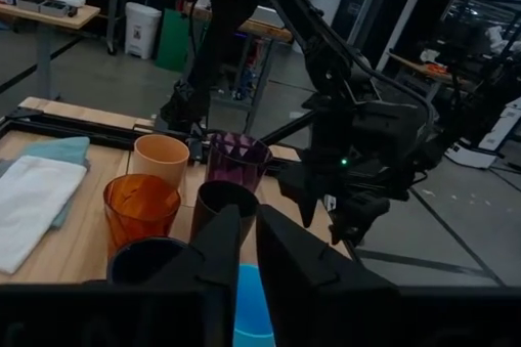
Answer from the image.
Which sideways direction should the gripper take to stay clear of the black cup located at column 222, row 193? Right.
Up or down in the image: which way must the blue mug move to reach the black cup located at column 222, row 193? Up.
Hey, in this wrist-cam shot, is the purple cup located at column 243, row 147 down or up from the blue mug? Up.
